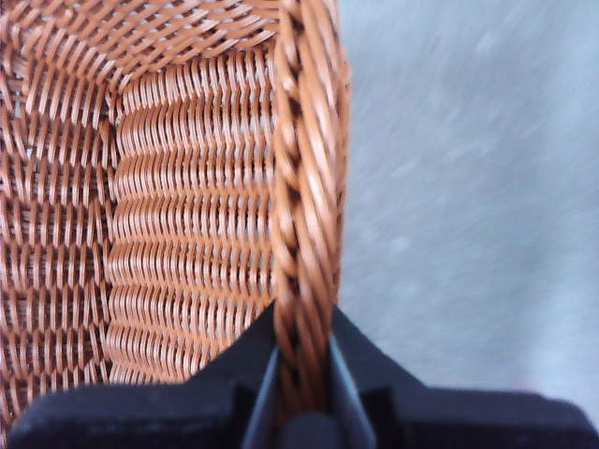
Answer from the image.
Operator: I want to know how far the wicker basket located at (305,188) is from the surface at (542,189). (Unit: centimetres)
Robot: 27.8 centimeters
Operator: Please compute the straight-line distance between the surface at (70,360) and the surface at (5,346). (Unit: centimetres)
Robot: 3.0 centimeters
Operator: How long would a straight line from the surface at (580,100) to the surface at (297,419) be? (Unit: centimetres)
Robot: 34.0 centimeters
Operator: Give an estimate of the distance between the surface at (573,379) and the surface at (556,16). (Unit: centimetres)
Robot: 27.5 centimeters
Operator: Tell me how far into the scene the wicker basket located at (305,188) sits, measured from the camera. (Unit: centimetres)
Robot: 8.9 centimeters
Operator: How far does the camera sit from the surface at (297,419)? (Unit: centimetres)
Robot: 7.6 centimeters
